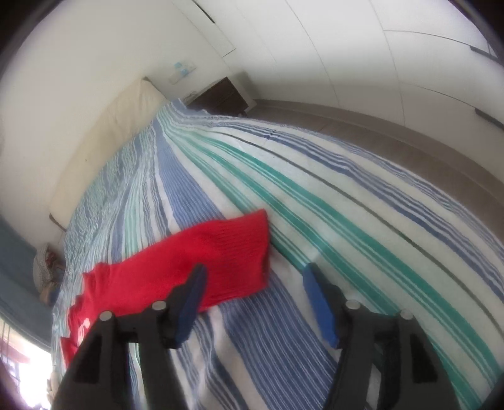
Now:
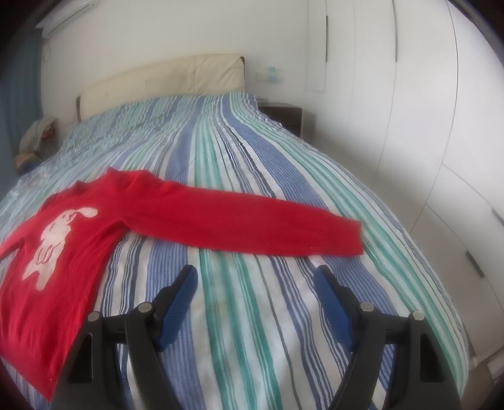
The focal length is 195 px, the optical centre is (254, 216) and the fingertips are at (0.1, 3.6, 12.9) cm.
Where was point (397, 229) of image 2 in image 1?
[340, 173]
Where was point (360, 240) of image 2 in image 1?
[272, 243]
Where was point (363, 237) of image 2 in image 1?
[276, 234]
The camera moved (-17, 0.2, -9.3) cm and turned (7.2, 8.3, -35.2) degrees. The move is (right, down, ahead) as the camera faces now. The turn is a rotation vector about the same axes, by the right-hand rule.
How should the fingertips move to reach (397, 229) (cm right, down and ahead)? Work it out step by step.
Match in image 1: (340, 173)
Lens distortion: too large to triangulate
Depth by eye ≈ 23.9 cm
Right of the camera ≈ 21.9 cm
Down from the camera ≈ 2.0 cm
Offset = (right, down, depth) - fingertips = (21.9, 2.0, 23.9) - (0.1, 3.6, 12.9) = (21.8, -1.6, 11.0) cm
Between the fingers? no
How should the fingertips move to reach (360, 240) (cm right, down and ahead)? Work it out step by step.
Match in image 1: (272, 243)
Lens distortion: too large to triangulate
Depth by eye ≈ 23.0 cm
Right of the camera ≈ 14.1 cm
Down from the camera ≈ 3.2 cm
Offset = (right, down, depth) - fingertips = (14.1, 3.2, 23.0) - (0.1, 3.6, 12.9) = (14.0, -0.4, 10.1) cm
Between the fingers? no
